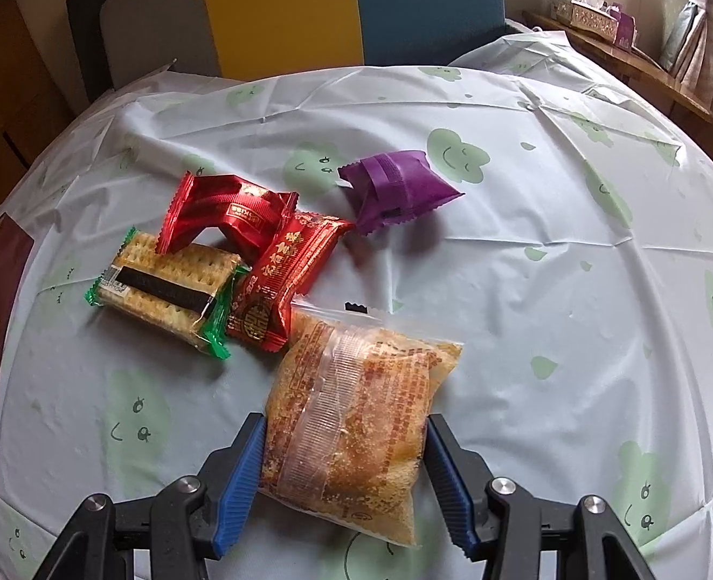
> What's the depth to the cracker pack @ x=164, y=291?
142 millimeters
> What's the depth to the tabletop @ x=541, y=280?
150 millimeters
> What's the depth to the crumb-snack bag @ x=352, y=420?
101 millimeters
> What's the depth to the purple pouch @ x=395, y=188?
158 millimeters
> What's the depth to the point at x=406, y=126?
234 millimeters
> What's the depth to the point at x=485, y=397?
121 millimeters
